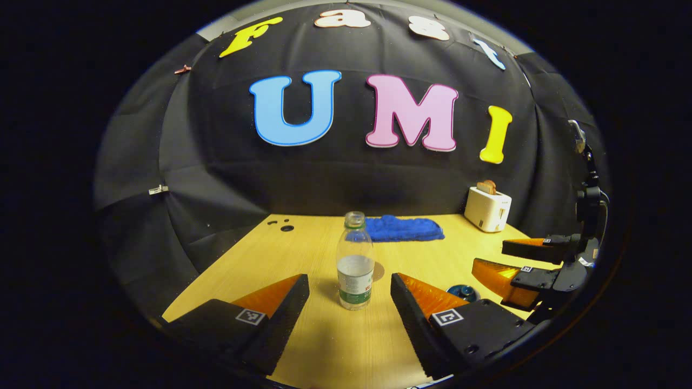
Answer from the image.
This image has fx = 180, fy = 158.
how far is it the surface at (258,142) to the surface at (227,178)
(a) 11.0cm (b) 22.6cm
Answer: (b)
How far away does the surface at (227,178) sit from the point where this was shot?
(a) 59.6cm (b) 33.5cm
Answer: (a)
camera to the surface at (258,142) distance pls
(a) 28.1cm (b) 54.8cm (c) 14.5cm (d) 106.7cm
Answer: (b)
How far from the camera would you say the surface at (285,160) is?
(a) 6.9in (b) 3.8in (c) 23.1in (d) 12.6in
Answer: (c)
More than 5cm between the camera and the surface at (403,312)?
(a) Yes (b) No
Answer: (a)
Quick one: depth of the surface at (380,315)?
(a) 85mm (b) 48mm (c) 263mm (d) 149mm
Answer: (c)
